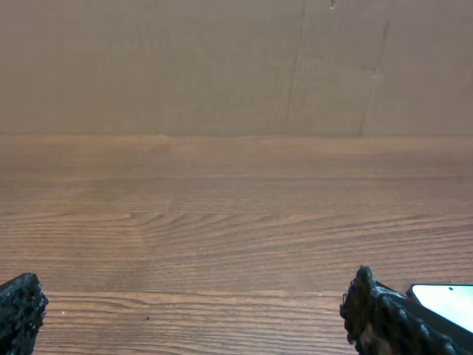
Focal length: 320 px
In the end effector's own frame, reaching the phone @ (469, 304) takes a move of 24 centimeters right, 15 centimeters down and 13 centimeters forward.
